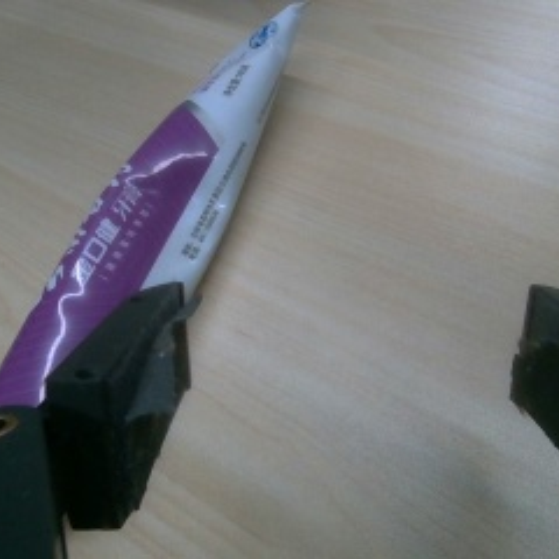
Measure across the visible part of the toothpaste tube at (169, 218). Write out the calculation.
Physical size ~ 3.5 cm
Edges: (111, 184), (215, 246)
Size in the image = sqrt((215 - 111)**2 + (246 - 184)**2) = 121 px
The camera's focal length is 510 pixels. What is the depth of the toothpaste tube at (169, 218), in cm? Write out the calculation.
Distance = focal length * physical size / size in the image = 510 * 3.5 / 121 = 14.8 cm
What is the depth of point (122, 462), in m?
0.066
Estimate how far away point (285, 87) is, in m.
0.216
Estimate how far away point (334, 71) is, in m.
0.219
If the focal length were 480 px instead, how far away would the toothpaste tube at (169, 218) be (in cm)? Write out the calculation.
Distance = focal length * physical size / size in the image = 480 * 3.5 / 121 = 13.9 cm
